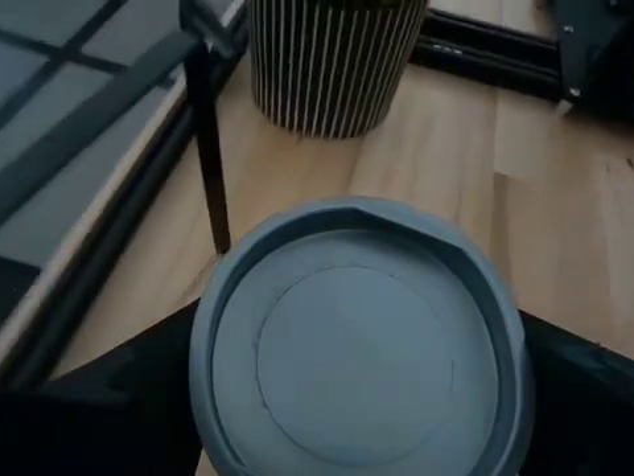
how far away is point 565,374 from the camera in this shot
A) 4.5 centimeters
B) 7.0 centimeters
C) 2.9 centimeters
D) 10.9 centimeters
B)
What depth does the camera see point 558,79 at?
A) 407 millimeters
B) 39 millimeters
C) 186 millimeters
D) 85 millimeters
A)
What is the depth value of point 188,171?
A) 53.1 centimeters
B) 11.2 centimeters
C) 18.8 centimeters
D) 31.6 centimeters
D)
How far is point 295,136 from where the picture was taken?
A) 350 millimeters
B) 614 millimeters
A)
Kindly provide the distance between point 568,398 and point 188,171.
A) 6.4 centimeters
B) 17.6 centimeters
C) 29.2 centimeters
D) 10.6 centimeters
C)
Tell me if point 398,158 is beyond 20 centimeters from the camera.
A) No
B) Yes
B)
